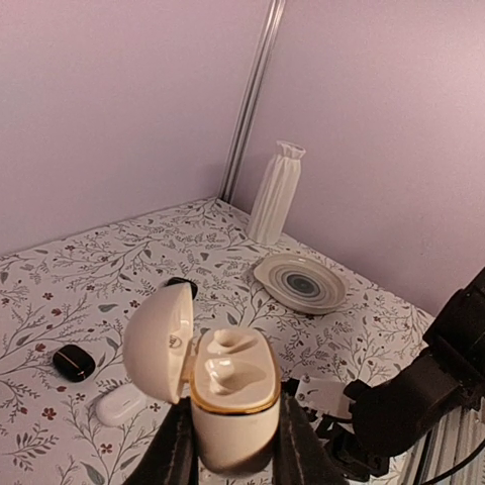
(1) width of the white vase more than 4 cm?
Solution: Yep.
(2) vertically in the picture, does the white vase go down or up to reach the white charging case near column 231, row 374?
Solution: Down.
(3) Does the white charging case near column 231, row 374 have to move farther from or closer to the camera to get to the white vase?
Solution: Farther.
